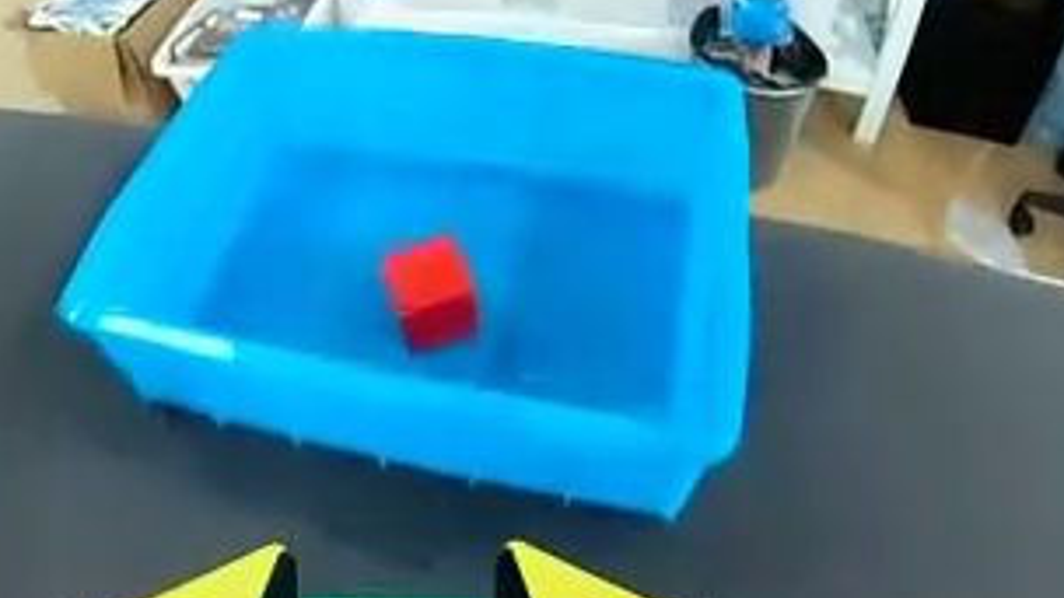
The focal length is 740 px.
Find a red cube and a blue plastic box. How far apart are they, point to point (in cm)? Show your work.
Red cube: at (435, 292), depth ≈ 27.1 cm
Blue plastic box: at (582, 173), depth ≈ 33.0 cm
Offset across the image ≈ 8.6 cm
Depth offset = 33.0 - 27.1 = 5.9 cm
Distance = √(offset across the image² + depth offset²) = √(8.6² + 5.9²) = 10.4 cm
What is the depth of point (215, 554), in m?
0.248
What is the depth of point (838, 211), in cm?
122.0
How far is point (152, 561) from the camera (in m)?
0.247
